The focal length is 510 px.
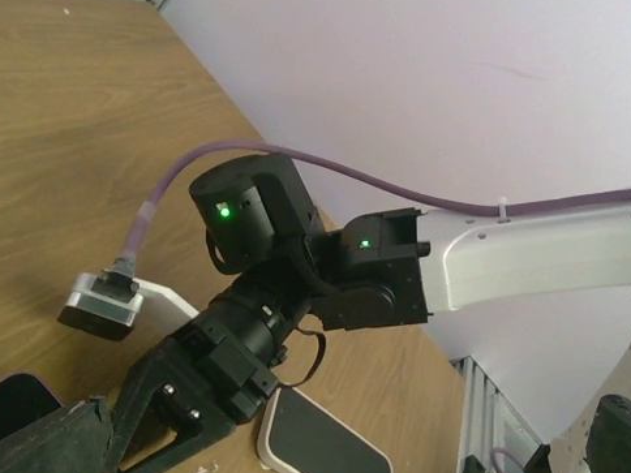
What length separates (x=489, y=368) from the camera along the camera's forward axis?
798 millimetres

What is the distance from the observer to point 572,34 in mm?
608

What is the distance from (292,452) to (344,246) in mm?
177

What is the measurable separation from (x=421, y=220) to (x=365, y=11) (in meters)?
0.427

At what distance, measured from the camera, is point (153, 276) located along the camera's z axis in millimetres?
424

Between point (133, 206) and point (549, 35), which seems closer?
point (133, 206)

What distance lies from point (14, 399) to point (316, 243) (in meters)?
0.196

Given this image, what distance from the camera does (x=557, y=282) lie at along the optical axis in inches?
12.74

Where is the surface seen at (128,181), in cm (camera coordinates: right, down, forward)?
(-16.8, -4.9, 46.9)

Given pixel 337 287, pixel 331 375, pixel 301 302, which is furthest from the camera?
pixel 331 375

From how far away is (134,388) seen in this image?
0.949 feet

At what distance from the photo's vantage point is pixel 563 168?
0.662 meters

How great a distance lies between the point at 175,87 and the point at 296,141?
202 millimetres

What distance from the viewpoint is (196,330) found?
0.296m

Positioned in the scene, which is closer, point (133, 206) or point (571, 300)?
point (133, 206)

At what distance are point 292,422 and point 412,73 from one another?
1.567 feet

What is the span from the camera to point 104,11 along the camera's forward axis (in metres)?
0.605

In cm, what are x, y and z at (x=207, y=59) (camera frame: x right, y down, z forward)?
(-15.8, -26.1, 76.5)

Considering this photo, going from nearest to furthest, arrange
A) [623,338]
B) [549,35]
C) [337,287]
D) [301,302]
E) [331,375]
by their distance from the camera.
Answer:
[337,287], [301,302], [331,375], [549,35], [623,338]

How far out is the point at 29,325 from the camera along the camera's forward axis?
0.327 m

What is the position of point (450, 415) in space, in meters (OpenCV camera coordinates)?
(0.177, 0.234, 0.656)

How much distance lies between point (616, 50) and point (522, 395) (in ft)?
1.715

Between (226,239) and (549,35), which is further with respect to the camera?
(549,35)
